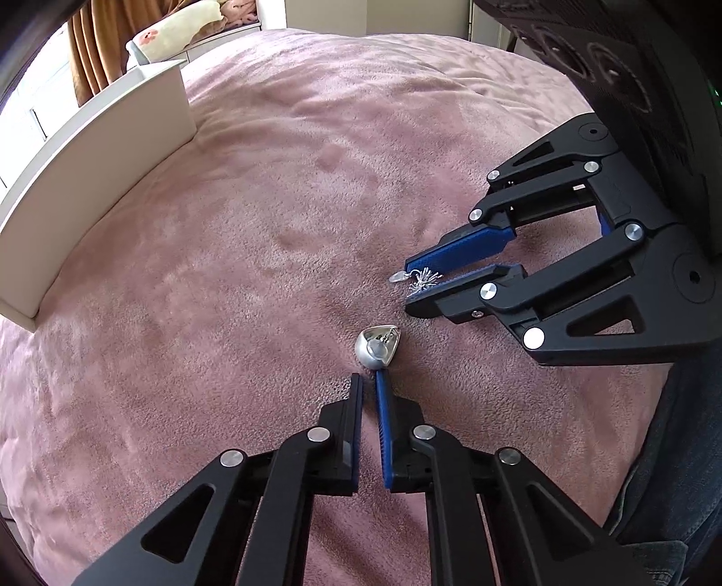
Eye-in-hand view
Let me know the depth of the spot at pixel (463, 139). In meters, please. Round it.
0.16 meters
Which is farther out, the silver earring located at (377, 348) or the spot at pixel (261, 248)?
The spot at pixel (261, 248)
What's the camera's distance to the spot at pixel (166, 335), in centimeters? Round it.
13 centimeters
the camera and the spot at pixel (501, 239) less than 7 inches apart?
Yes
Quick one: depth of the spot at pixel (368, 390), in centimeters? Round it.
12 centimeters
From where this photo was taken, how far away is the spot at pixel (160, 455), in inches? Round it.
4 inches
